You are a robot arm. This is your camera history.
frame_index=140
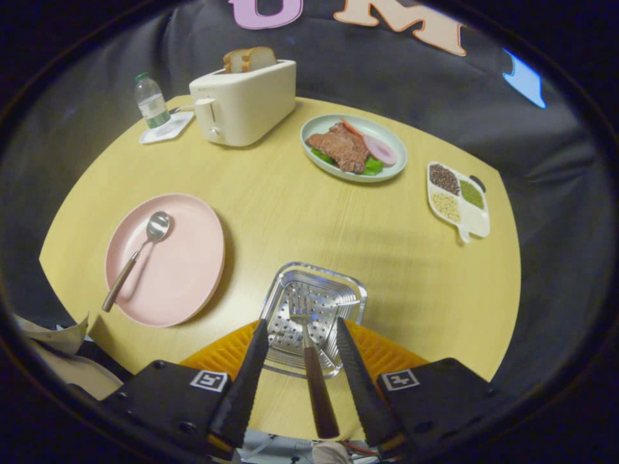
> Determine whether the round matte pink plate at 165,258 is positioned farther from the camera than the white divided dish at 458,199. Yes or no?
no
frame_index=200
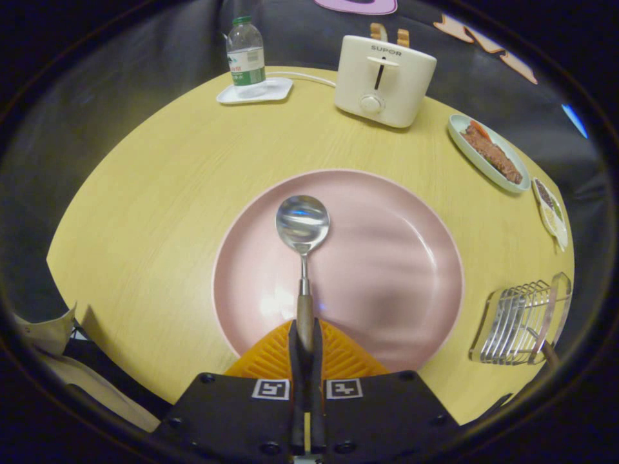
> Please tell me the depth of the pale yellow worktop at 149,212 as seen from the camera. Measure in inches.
roughly 7.9 inches
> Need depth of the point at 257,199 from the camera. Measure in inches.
roughly 6.5 inches
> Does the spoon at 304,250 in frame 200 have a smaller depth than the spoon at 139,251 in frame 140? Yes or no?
yes
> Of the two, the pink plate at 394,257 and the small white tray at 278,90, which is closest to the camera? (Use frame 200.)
the pink plate
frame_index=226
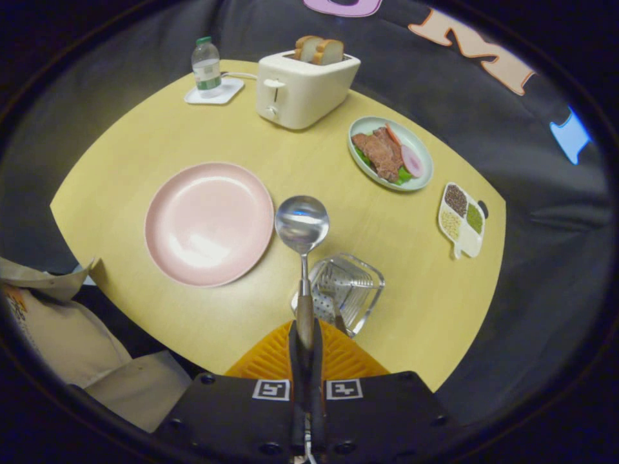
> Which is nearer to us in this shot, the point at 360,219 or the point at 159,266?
the point at 159,266
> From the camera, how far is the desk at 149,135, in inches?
roughly 12.9 inches
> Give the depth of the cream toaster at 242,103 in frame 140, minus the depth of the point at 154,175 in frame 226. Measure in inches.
-1.9 inches
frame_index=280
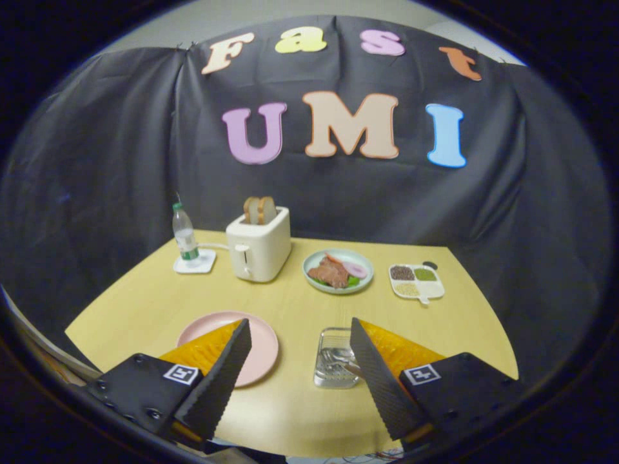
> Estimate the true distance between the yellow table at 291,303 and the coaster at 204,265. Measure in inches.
roughly 13.2 inches
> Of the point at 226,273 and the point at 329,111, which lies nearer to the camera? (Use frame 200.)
the point at 226,273
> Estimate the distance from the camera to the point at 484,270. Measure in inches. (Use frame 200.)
roughly 7.0 inches
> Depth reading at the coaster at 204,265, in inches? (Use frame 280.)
roughly 24.3 inches
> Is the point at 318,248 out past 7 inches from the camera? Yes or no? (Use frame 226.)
yes
